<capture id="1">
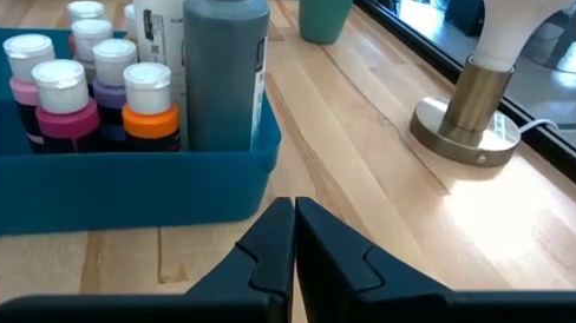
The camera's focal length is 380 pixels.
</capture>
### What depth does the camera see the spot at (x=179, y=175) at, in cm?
Approx. 22.2 centimeters

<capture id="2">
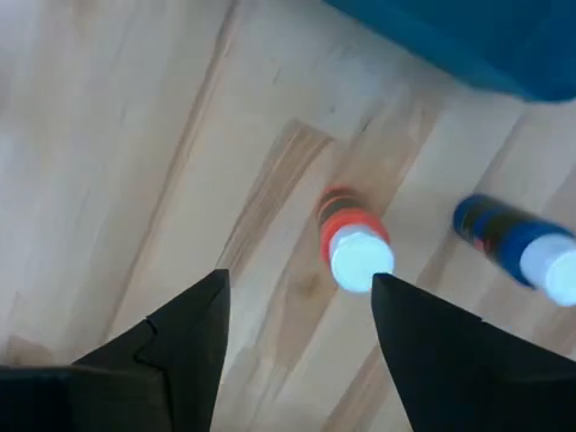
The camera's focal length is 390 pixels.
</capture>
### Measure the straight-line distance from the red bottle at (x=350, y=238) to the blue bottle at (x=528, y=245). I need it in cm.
Approx. 8.9 centimeters

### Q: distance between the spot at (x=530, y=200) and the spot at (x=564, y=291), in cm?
Approx. 10.7 centimeters

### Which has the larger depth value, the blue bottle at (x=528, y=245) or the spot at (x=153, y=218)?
The spot at (x=153, y=218)

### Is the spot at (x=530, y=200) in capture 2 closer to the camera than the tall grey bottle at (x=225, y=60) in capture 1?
Nope

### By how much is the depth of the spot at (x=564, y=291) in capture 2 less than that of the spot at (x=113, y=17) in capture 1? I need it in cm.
37.1 centimeters

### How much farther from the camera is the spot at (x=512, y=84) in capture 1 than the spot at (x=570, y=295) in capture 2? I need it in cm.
268.8 centimeters

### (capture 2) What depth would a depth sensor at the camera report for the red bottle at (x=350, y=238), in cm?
Approx. 17.2 centimeters

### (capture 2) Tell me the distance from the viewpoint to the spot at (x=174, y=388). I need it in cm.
Approx. 6.3 centimeters

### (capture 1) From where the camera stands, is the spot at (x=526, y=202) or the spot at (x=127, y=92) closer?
The spot at (x=127, y=92)

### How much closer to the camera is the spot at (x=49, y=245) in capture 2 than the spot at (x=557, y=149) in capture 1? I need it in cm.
9.9 centimeters

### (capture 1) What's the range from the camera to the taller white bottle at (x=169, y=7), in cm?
Approx. 23.1 centimeters

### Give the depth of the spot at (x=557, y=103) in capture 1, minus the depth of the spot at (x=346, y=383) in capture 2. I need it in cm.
239.5 centimeters

